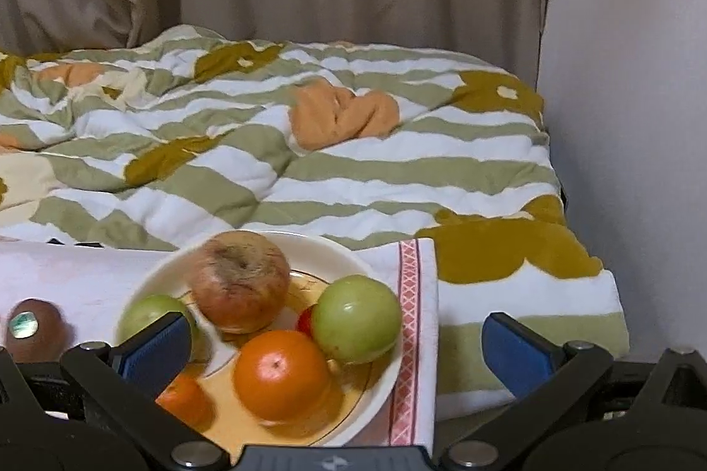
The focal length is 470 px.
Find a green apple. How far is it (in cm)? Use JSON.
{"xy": [356, 317], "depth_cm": 26.6}
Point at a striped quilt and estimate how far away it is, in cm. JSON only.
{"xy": [166, 143], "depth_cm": 86.9}
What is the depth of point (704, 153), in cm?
50.8
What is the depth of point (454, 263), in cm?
51.7
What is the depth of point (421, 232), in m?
0.589
